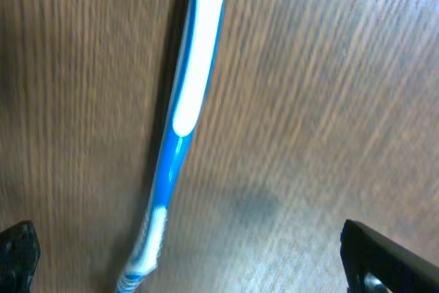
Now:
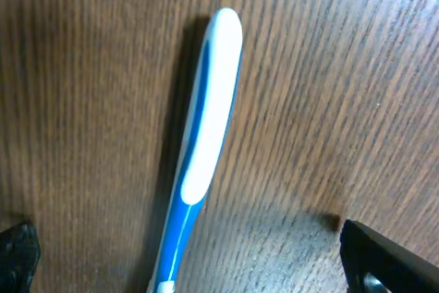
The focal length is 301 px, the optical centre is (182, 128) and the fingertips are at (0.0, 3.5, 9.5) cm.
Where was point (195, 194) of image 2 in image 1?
[184, 126]
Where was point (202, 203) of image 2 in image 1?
[190, 136]
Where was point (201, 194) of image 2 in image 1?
[190, 126]
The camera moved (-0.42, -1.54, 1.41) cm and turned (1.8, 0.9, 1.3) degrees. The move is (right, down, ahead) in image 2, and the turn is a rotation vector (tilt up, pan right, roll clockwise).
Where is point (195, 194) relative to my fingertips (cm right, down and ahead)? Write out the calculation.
In image 1: (184, 126)
Lens distortion: small
With the camera's turn undone = (184, 126) rotated by (-1.8, -0.9, -1.3) degrees = (179, 135)
Parallax in y = 135 - 194 = -59 px
Pixels from centre = 135 - 128 = 7 px
Depth = (focal length * move down - pixels from centre * move ahead) / parallax = (301 * (-1.54) - 7 * 1.41) / (-59) = (-463.54 - 9.87) / (-59) = -473.41 / (-59) = 8.0 cm
Right of the camera = (x - centre x) * depth / focal length = (195 - 182) * 8.0 / 301 = 0.3 cm
Down from the camera = (y - centre y) * depth / focal length = (194 - 128) * 8.0 / 301 = 1.8 cm
Offset = (right, down, depth) - fingertips = (0.3, 1.8, 8.0) - (0.0, 3.5, 9.5) = (0.3, -1.7, -1.5) cm
Would closing now pinch that exact spot? no
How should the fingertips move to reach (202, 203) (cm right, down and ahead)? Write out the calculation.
In image 1: (190, 136)
Lens distortion: small
With the camera's turn undone = (190, 136) rotated by (-1.8, -0.9, -1.3) degrees = (186, 145)
Parallax in y = 145 - 203 = -58 px
Pixels from centre = 145 - 128 = 17 px
Depth = (focal length * move down - pixels from centre * move ahead) / parallax = (301 * (-1.54) - 17 * 1.41) / (-58) = (-463.54 - 23.97) / (-58) = -487.51 / (-58) = 8.4 cm
Right of the camera = (x - centre x) * depth / focal length = (202 - 182) * 8.4 / 301 = 0.6 cm
Down from the camera = (y - centre y) * depth / focal length = (203 - 128) * 8.4 / 301 = 2.1 cm
Offset = (right, down, depth) - fingertips = (0.6, 2.1, 8.4) - (0.0, 3.5, 9.5) = (0.6, -1.4, -1.1) cm
Would closing now pinch that exact spot? maybe
